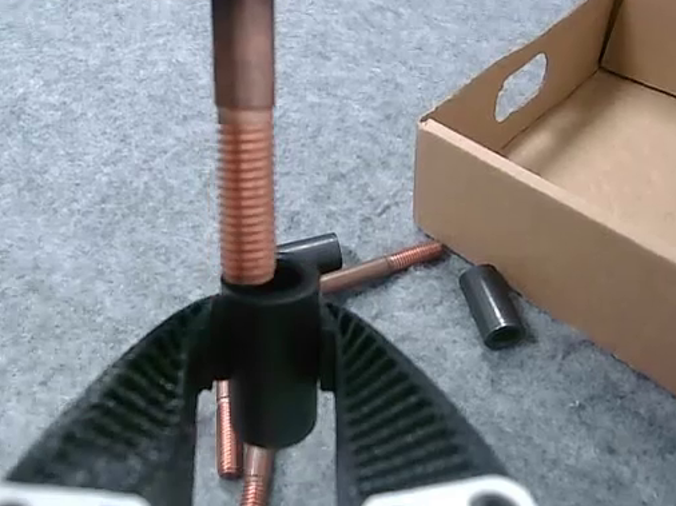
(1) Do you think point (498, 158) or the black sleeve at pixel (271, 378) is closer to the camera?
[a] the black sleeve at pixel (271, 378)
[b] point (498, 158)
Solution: [a] the black sleeve at pixel (271, 378)
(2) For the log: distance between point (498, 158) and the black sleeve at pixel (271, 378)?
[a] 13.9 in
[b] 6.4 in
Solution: [b] 6.4 in
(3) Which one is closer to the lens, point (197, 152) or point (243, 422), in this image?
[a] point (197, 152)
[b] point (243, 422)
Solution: [b] point (243, 422)
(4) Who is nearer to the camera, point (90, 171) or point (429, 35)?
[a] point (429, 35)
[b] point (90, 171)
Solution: [b] point (90, 171)
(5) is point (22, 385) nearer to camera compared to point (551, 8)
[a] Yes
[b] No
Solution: [a] Yes
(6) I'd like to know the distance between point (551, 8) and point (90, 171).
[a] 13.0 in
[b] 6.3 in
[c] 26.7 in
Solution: [a] 13.0 in
